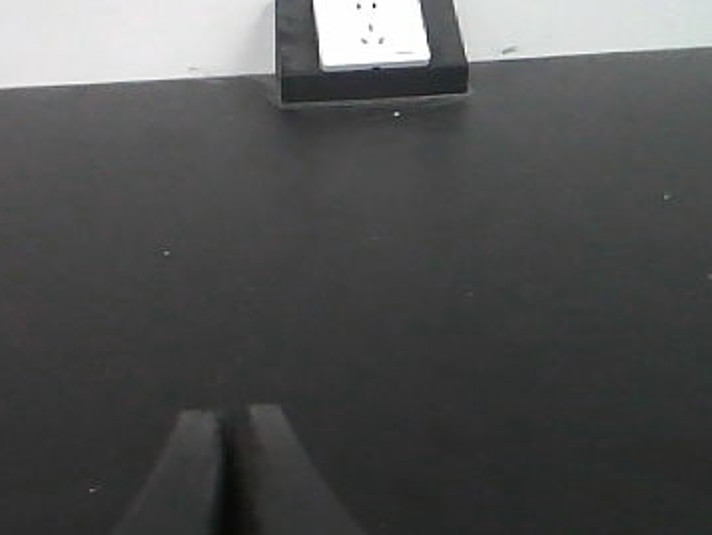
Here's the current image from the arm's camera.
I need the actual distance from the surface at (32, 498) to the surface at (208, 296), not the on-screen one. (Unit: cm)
Straight line: 16.1 cm.

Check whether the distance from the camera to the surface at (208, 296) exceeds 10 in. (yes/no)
Yes

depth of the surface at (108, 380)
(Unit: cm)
I'd estimate 42.9 cm.

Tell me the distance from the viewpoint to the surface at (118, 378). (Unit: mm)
It's roughly 431 mm from the lens.

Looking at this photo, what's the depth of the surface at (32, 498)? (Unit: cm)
36.1 cm.

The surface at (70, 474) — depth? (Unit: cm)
37.3 cm from the camera.

